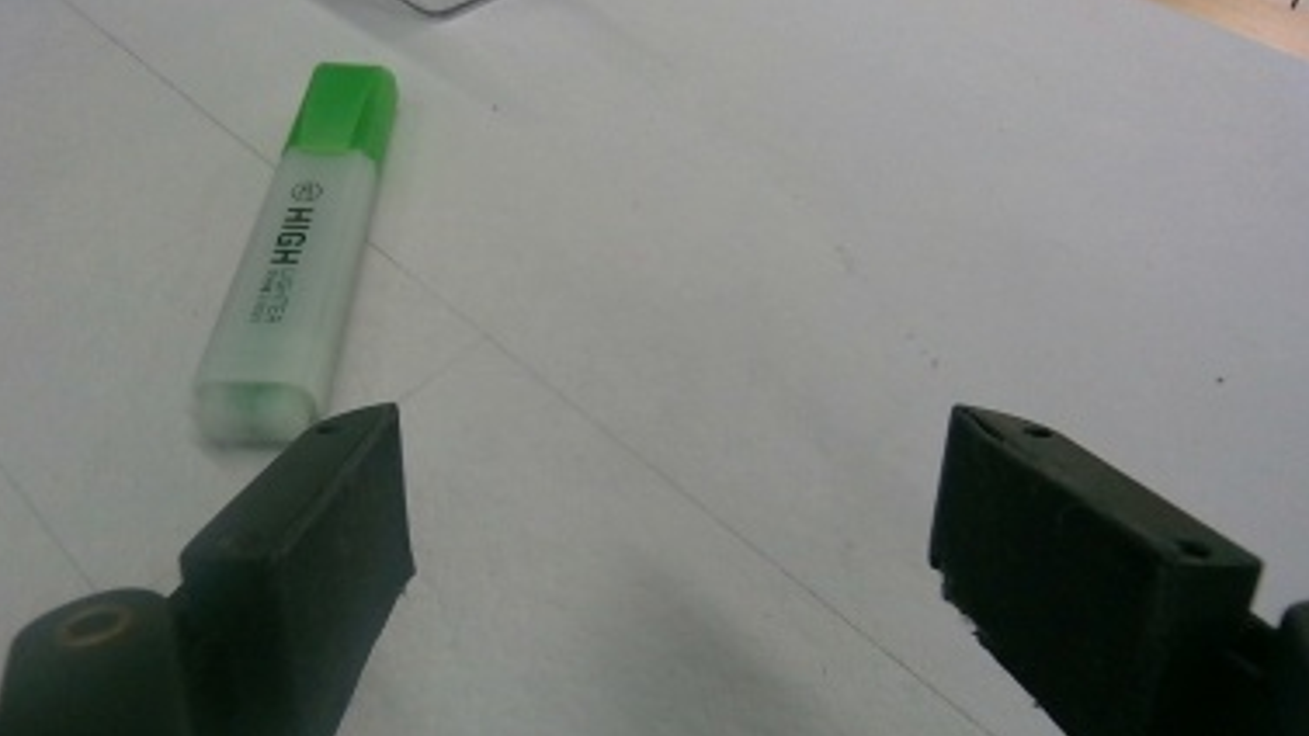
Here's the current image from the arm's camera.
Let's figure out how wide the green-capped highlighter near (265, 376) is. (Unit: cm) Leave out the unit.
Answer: 2.3
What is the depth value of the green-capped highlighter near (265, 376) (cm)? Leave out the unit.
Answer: 15.1
